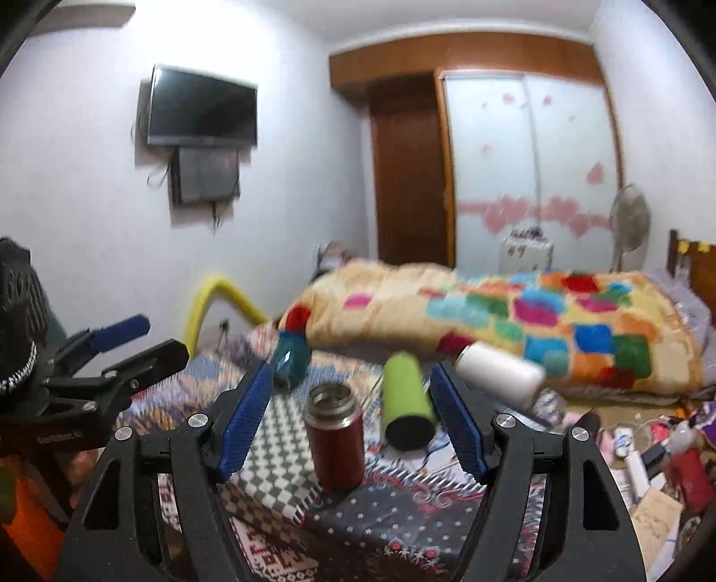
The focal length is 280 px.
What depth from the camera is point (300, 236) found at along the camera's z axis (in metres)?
2.03

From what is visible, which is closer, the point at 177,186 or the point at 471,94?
the point at 177,186

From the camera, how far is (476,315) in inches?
27.95

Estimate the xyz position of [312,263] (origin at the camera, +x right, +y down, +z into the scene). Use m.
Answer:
(-0.300, -0.271, 2.202)

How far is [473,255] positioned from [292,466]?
2.16 meters

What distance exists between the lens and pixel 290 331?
933 millimetres

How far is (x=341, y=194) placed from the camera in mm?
2508

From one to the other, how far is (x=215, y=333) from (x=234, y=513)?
1301mm

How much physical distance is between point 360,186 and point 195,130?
200.9 centimetres

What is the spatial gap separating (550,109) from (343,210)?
212.9cm

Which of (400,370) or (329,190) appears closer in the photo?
(400,370)

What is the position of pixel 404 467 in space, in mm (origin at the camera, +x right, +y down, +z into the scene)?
(67, 209, 289)

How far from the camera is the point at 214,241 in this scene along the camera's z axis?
1.36 meters

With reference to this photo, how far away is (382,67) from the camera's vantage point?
182.5 centimetres

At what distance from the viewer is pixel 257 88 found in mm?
1397

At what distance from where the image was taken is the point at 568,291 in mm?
835

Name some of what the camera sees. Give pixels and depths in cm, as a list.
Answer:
- white bottle (497, 372): 34.9 cm
- green bottle (407, 403): 32.5 cm
- teal cup (291, 361): 47.0 cm

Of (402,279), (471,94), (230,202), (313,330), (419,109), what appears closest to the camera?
(313,330)
